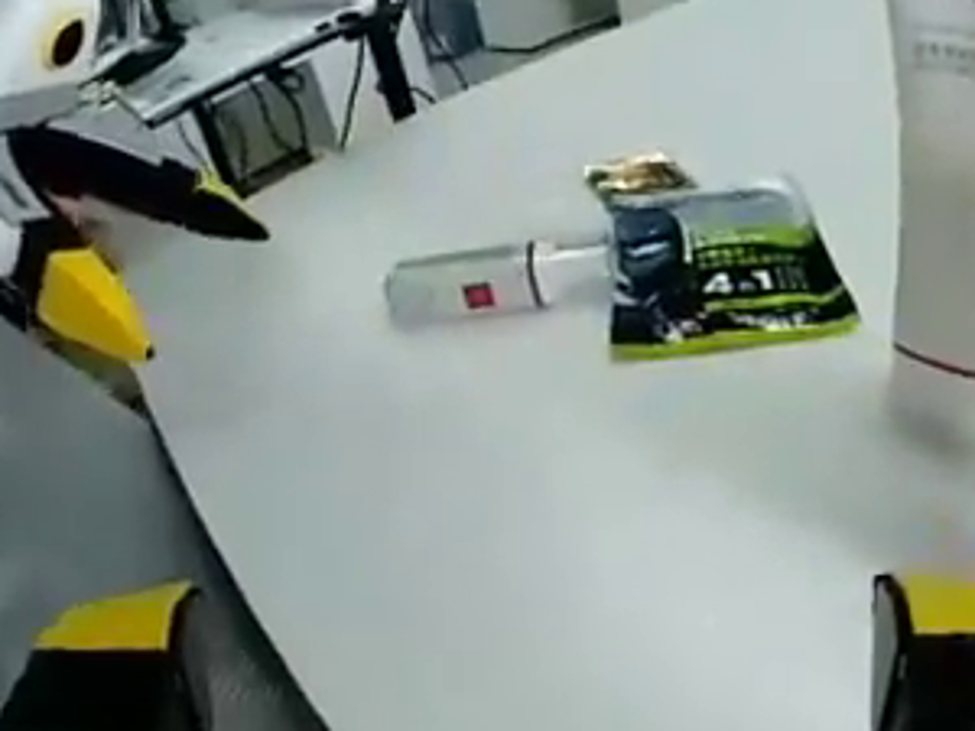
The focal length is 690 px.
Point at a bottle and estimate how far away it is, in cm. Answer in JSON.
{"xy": [492, 281], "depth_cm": 35.4}
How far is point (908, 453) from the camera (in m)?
0.225
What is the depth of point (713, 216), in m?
0.390
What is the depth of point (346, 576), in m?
0.237
